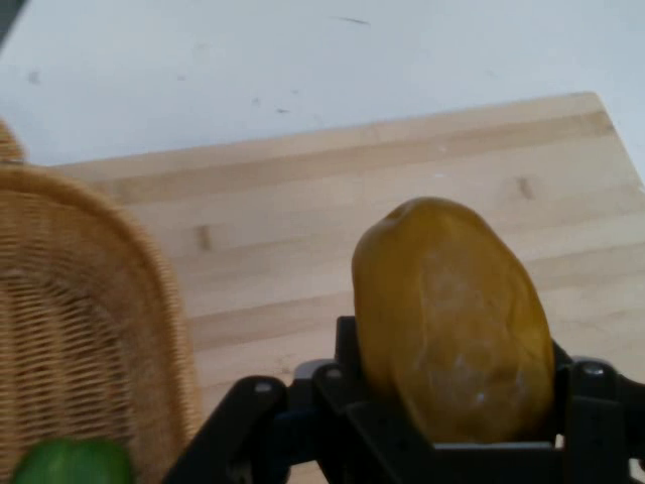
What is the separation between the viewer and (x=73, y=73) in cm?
52.1

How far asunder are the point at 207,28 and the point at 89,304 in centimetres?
27.7

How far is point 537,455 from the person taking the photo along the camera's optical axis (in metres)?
0.108

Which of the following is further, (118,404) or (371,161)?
(371,161)

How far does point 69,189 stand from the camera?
0.375 metres

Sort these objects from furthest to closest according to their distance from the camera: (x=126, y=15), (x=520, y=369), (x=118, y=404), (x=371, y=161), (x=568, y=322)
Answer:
1. (x=126, y=15)
2. (x=371, y=161)
3. (x=568, y=322)
4. (x=118, y=404)
5. (x=520, y=369)

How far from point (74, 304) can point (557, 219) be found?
352mm

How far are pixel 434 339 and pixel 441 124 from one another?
0.391 metres

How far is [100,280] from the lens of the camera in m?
0.408

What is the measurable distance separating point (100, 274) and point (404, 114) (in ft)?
0.903

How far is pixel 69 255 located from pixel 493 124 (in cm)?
33.9

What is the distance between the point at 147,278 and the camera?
370mm

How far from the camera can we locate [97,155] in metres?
0.485

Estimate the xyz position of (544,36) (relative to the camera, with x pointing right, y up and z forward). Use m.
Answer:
(0.201, 0.186, 0.560)

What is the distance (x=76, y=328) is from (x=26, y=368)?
0.038 m

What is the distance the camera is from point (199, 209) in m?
0.454

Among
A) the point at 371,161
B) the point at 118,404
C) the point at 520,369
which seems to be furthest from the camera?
the point at 371,161

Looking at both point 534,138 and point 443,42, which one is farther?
point 443,42

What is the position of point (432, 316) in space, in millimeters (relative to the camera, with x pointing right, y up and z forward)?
(24, -17, 136)

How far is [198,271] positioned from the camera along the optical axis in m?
0.432

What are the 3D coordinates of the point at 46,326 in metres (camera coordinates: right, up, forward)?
(-0.182, -0.056, 0.406)

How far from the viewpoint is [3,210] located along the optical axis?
1.315 ft

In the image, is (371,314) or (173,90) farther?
(173,90)
